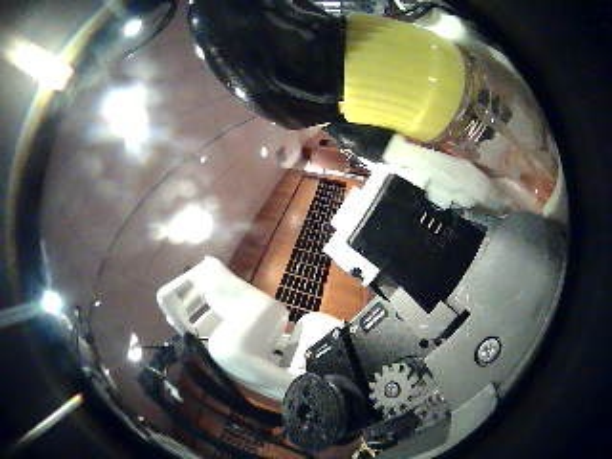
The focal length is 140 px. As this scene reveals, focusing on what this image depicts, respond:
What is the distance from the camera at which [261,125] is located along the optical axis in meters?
2.794

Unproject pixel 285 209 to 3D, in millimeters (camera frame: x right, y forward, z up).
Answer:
(-463, 3742, 444)

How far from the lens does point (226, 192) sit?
2.479 metres

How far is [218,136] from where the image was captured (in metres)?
1.936

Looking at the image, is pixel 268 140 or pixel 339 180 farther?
pixel 339 180

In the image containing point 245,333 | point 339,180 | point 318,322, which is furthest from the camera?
point 339,180

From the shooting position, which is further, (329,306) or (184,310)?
(329,306)

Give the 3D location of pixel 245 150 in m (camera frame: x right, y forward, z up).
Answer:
(-1.187, 2.628, 1.567)

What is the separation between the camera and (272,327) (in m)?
0.197

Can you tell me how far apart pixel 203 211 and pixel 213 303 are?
7.905 feet

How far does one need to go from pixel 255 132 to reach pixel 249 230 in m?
2.255

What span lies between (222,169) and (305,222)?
7.091 feet

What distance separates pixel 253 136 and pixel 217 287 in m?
3.333

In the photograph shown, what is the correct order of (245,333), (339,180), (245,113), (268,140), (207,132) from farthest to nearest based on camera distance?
(339,180), (268,140), (245,113), (207,132), (245,333)

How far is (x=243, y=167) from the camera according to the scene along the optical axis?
2735 mm

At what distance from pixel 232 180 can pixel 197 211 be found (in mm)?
908

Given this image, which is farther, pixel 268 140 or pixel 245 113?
pixel 268 140

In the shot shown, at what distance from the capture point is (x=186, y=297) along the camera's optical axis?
23.4cm

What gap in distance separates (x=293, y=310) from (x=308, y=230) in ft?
5.925

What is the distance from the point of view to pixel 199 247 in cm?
213.0

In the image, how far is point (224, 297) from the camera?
221 mm

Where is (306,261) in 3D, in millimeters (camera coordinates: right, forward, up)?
(70, 3025, -740)

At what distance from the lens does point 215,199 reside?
2.268m
